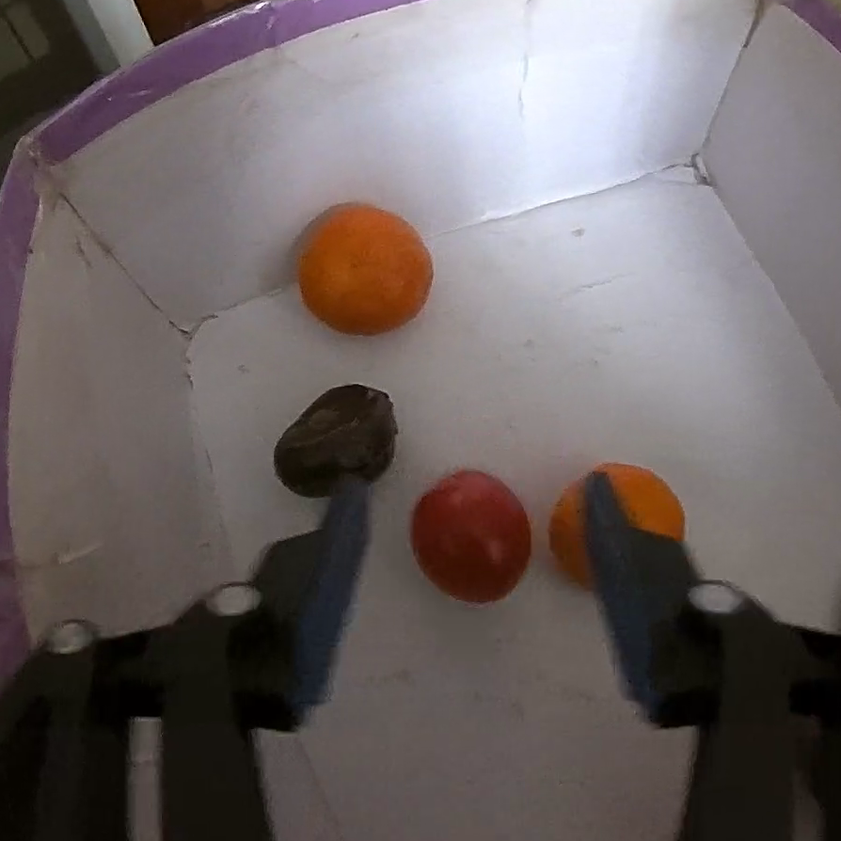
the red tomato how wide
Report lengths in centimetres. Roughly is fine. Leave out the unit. 4
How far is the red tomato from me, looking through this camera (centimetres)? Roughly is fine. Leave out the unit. 15
